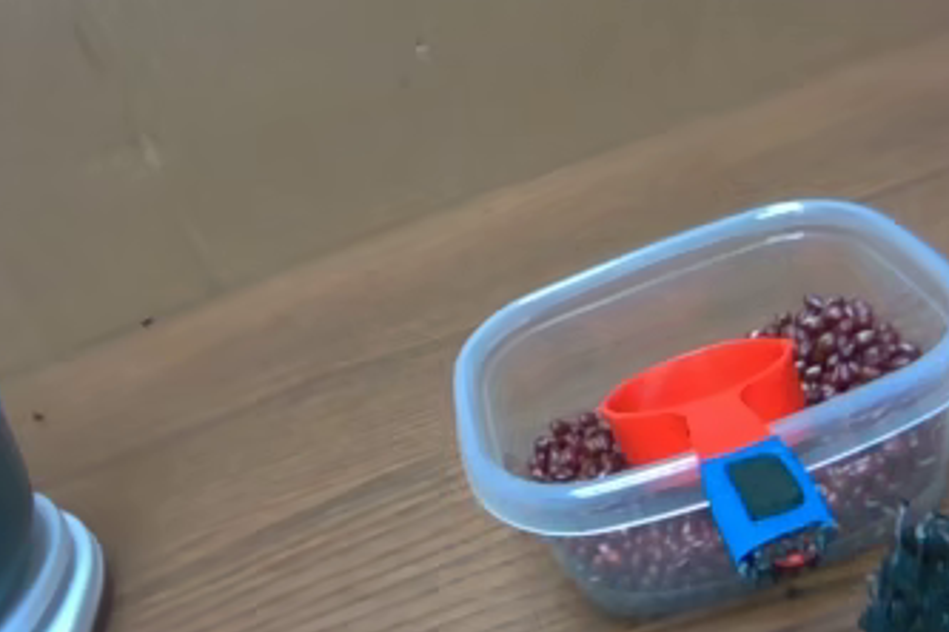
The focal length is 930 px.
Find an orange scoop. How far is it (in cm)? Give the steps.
Pixel: (696, 405)
Edges: (616, 433), (797, 373)
Size in pixels = √((797 - 616)² + (433 - 373)²) = 191 px
Real size ≈ 5.8 cm
Depth = focal length · real size / size in pixels = 930 · 5.8 / 191 = 28.2 cm
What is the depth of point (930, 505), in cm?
27.8
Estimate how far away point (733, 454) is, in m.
0.228
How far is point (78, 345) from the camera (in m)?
0.665
